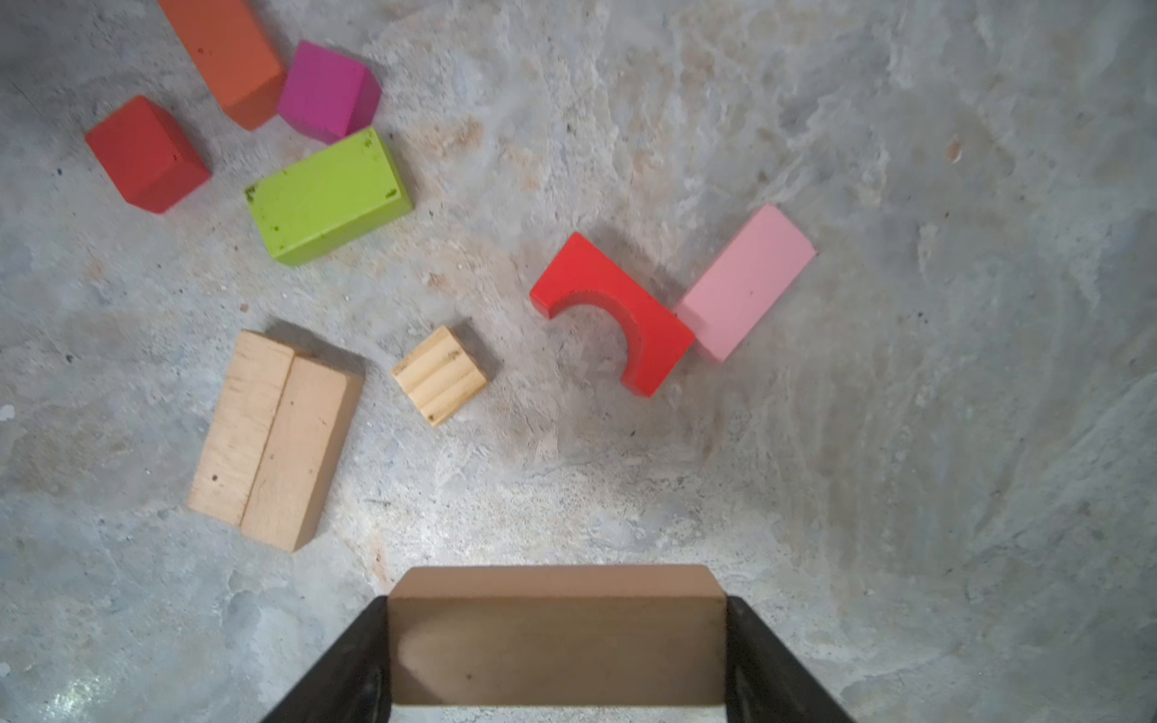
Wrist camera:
**Question:** To stack the square block seen at (138, 141) on top of the magenta cube seen at (331, 94), which way across the picture must the square block seen at (138, 141) be moved, left or right?
**Answer:** right

**Question:** If motion from the magenta cube seen at (331, 94)'s position to the pink brick seen at (765, 257)'s position continued one more equal step, would it end up to the left or right of the pink brick seen at (765, 257)?
**Answer:** right

**Question:** Suppose the frame were flipped horizontally; would the small tan block seen at (440, 378) then be leftward of the pink brick seen at (765, 257)?
**Answer:** no

**Question:** If the image's left-right axis were kept as is, which side of the small tan block seen at (440, 378) would the square block seen at (138, 141) be on: right or left?
**Answer:** left

**Question:** If the items were numbered upward starting from the bottom of the picture, which of the square block seen at (138, 141) or the pink brick seen at (765, 257) gets the larger number?
**Answer:** the square block

